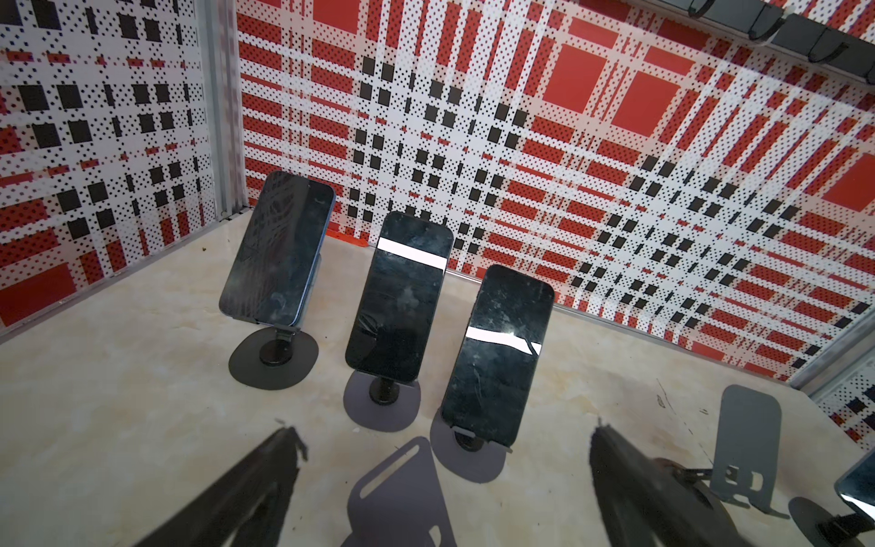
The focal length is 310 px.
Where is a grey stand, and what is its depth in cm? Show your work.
Pixel: (387, 416)
Opposite edges: (343, 396), (418, 409)
Size in pixels = sqrt((418 - 343)**2 + (409 - 396)**2) = 76 px
True size ~ 8.2 cm
Depth = focal length * true size / size in pixels = 310 * 8.2 / 76 = 33.4 cm
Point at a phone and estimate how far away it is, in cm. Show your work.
Pixel: (414, 245)
Opposite edges: (364, 287), (435, 307)
Size in pixels = sqrt((435 - 364)**2 + (307 - 287)**2) = 74 px
True size ~ 7.1 cm
Depth = focal length * true size / size in pixels = 310 * 7.1 / 74 = 29.7 cm
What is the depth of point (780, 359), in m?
0.63
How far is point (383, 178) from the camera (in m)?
0.57
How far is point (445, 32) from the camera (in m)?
0.45
